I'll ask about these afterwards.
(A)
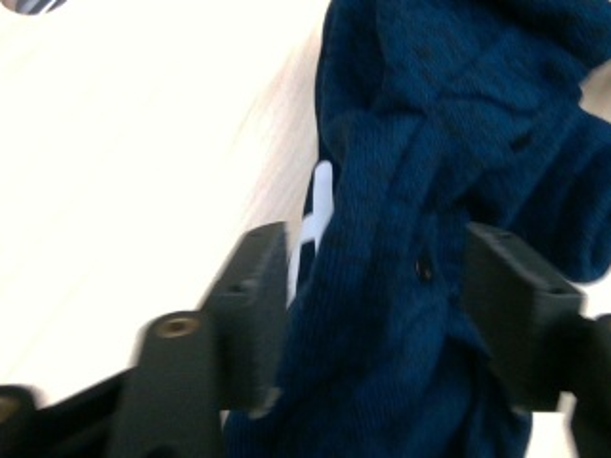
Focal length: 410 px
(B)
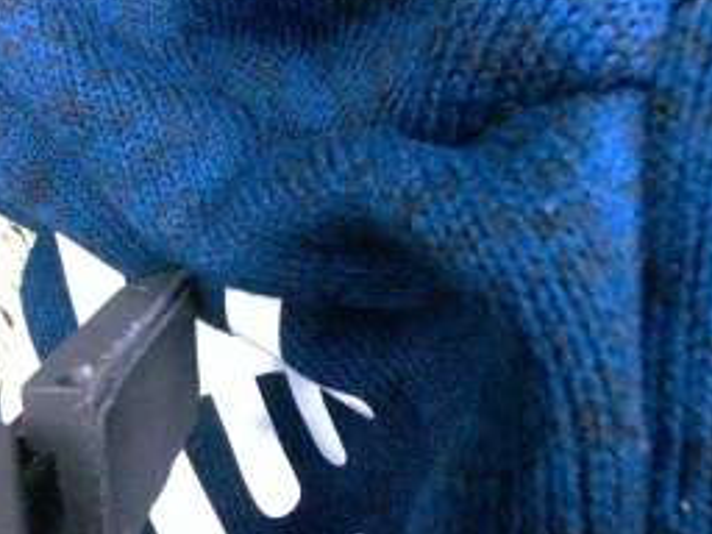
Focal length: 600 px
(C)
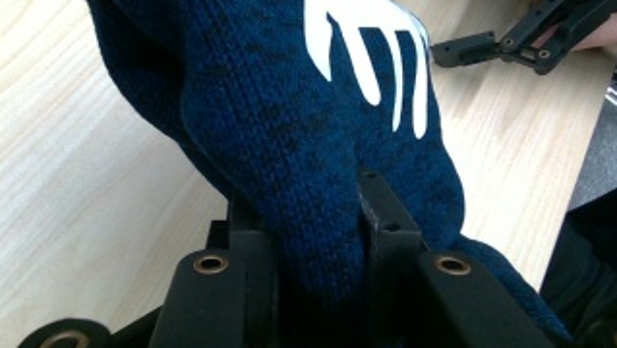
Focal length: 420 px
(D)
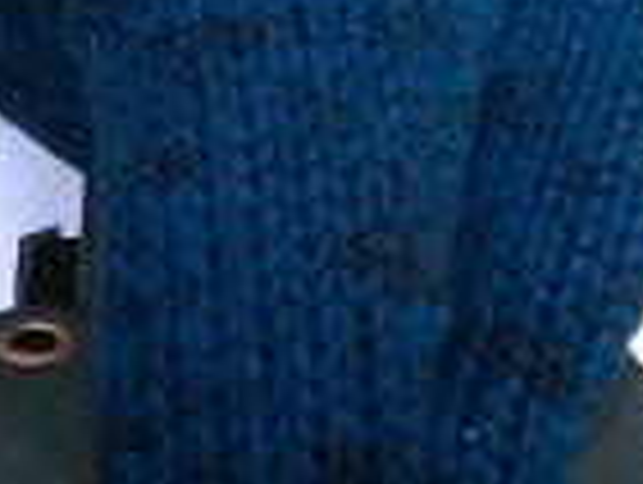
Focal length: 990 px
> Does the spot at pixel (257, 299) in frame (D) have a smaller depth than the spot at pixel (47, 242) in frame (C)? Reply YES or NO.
YES.
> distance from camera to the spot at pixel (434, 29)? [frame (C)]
Roughly 12.9 inches.
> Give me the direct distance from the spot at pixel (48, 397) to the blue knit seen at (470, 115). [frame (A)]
Roughly 9.6 inches.
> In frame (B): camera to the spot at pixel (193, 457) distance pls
Roughly 4.1 inches.
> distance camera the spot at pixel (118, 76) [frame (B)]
Roughly 3.1 inches.
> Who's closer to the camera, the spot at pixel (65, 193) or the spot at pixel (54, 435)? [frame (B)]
The spot at pixel (54, 435).
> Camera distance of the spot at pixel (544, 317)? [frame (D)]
Roughly 2.6 inches.
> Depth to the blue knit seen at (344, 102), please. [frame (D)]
Roughly 2.4 inches.
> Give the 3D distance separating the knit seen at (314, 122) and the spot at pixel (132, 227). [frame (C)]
Roughly 6.8 inches.
